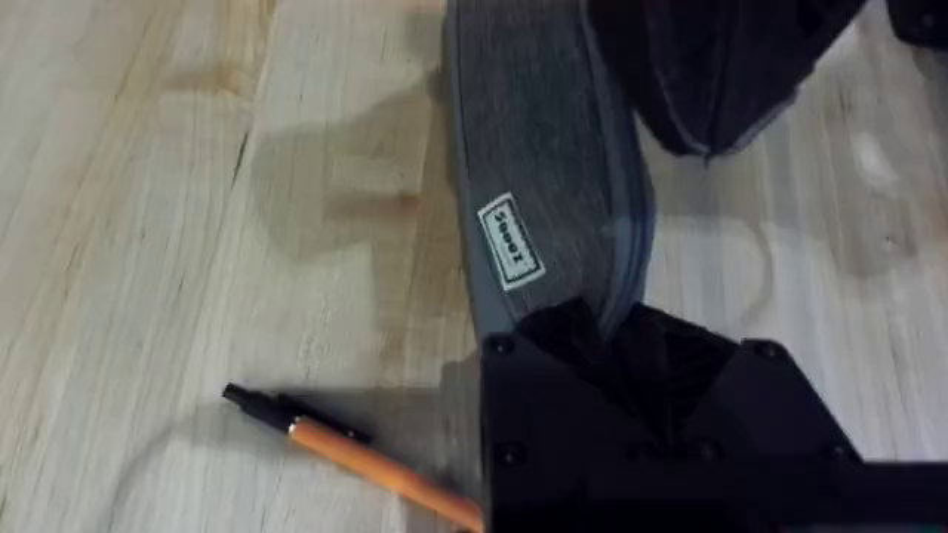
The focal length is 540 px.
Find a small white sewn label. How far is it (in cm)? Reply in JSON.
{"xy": [519, 261], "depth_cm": 22.2}
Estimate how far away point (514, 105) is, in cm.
21.6
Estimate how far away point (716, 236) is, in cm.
28.5
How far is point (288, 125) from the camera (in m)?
0.275
